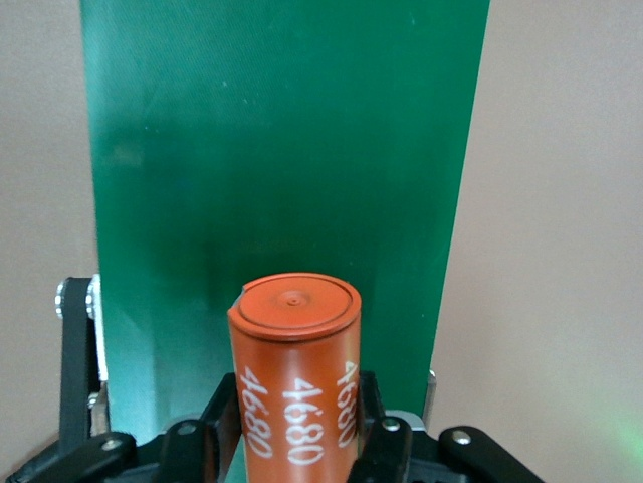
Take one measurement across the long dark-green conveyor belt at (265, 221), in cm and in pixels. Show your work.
Physical size ≈ 14.8 cm
Opposite edges: (96, 221), (454, 221)
Apparent size = 454 - 96 = 358 px
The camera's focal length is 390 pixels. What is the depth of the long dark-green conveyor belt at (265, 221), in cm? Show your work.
Distance = focal length · physical size / apparent size = 390 · 14.8 / 358 = 16.1 cm
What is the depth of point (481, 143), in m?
0.25
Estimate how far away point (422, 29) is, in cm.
15.2
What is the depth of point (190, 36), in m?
0.14
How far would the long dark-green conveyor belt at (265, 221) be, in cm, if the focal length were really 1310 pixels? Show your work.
Distance = focal length · physical size / apparent size = 1310 · 14.8 / 358 = 54.2 cm
